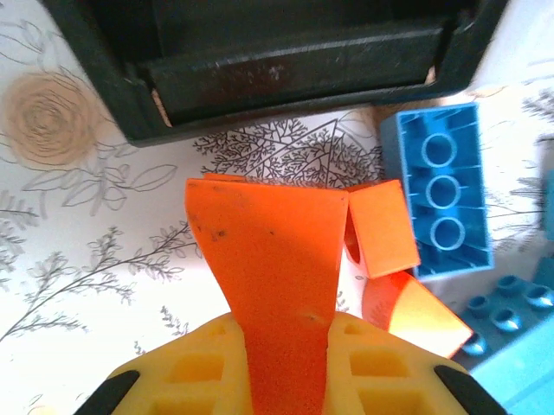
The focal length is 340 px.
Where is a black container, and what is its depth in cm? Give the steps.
Pixel: (222, 64)
Edges: (86, 73), (473, 73)
Apparent span = 473 - 86 = 387 px
Physical span ≈ 11.8 cm
Depth = focal length × physical span / apparent span = 340 × 11.8 / 387 = 10.4 cm
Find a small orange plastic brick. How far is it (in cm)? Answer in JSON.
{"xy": [399, 306], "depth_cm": 12.0}
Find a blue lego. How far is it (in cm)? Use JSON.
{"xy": [431, 151], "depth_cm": 13.1}
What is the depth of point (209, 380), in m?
0.06
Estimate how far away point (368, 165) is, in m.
0.15
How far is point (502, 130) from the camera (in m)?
0.15
